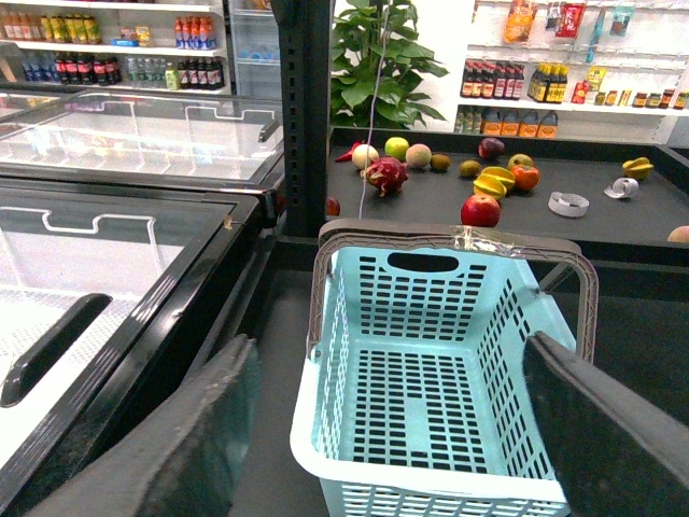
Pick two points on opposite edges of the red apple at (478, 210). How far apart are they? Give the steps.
Physical size ≈ 9.4 cm
Opposite edges: (461, 210), (500, 210)
Size in the image = 500 − 461 = 39 px
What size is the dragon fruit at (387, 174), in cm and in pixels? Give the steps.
Physical size ≈ 11.3 cm
Opposite edges: (375, 161), (401, 189)
Size in the image = √((401 − 375)² + (189 − 161)²) = 38 px
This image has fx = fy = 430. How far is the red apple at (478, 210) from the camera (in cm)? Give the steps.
Distance from the camera = focal length × physical size / size in the image = 430 × 9.4 / 39 = 103.6 cm
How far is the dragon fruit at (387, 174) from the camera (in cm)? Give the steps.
Distance from the camera = focal length × physical size / size in the image = 430 × 11.3 / 38 = 127.9 cm
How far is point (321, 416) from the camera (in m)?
0.420
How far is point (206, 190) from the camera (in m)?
0.861
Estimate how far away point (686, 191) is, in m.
1.358
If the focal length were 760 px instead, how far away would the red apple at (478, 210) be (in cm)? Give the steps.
Distance from the camera = focal length × physical size / size in the image = 760 × 9.4 / 39 = 183.2 cm
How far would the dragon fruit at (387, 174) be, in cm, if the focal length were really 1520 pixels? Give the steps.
Distance from the camera = focal length × physical size / size in the image = 1520 × 11.3 / 38 = 452.0 cm
